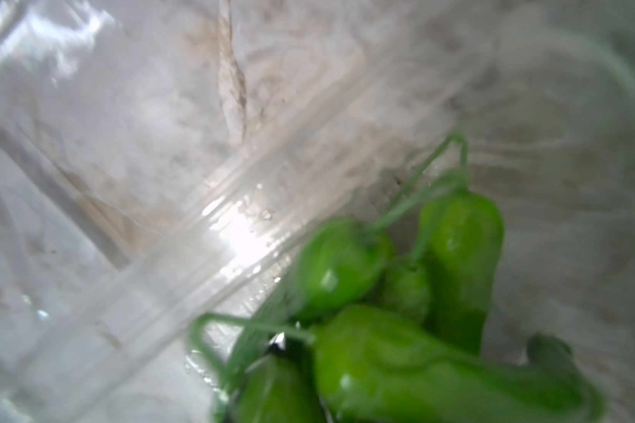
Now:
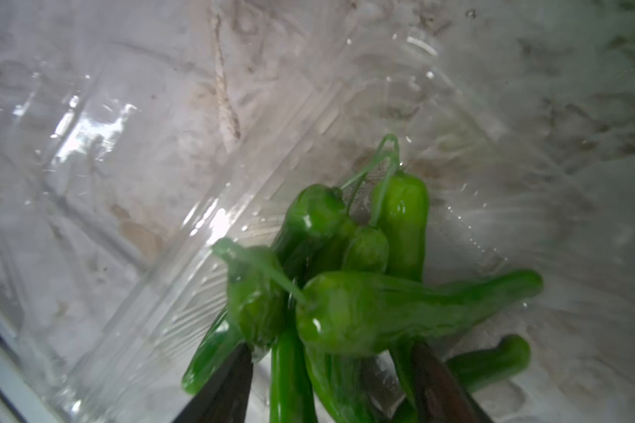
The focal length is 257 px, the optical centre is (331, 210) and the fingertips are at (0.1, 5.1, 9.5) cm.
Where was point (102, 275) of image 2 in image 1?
[49, 260]
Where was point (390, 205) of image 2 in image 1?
[443, 234]
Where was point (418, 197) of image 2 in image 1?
[488, 227]
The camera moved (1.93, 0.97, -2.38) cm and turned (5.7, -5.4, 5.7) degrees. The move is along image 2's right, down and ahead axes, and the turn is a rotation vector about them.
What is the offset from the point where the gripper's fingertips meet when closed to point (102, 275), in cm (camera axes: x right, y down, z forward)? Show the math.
Same point in image 1: (49, 260)
Lens distortion: small
Corrected for the turn = (49, 260) rotated by (-5.7, 5.4, -5.7) degrees = (98, 306)
Parallax in y = 306 - 275 = 31 px
Pixels from centre = 306 - 210 = 96 px
Depth = (focal length * move down - pixels from centre * move ahead) / parallax = (257 * 0.97 - 96 * (-2.38)) / 31 = (249.29 - (-228.48)) / 31 = 477.77 / 31 = 15.4 cm
Right of the camera ≈ -13.8 cm
Down from the camera ≈ 3.7 cm
Offset = (right, down, depth) - fingertips = (-13.8, 3.7, 15.4) - (0.1, 5.1, 9.5) = (-13.9, -1.4, 5.9) cm
Between the fingers? no
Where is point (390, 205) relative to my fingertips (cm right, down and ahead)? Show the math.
Same point in image 1: (443, 234)
Lens distortion: small
Corrected for the turn = (443, 234) rotated by (-5.7, 5.4, -5.7) degrees = (478, 249)
Parallax in x = 478 - 390 = 88 px
Pixels from centre = 478 - 331 = 147 px
Depth = (focal length * move right - pixels from centre * move ahead) / parallax = (257 * 1.93 - 147 * (-2.38)) / 88 = (496.01 - (-349.86)) / 88 = 845.87 / 88 = 9.6 cm
Right of the camera = (x - centre x) * depth / focal length = (390 - 331) * 9.6 / 257 = 2.2 cm
Down from the camera = (y - centre y) * depth / focal length = (205 - 210) * 9.6 / 257 = -0.2 cm
Offset = (right, down, depth) - fingertips = (2.2, -0.2, 9.6) - (0.1, 5.1, 9.5) = (2.1, -5.3, 0.1) cm
Between the fingers? no
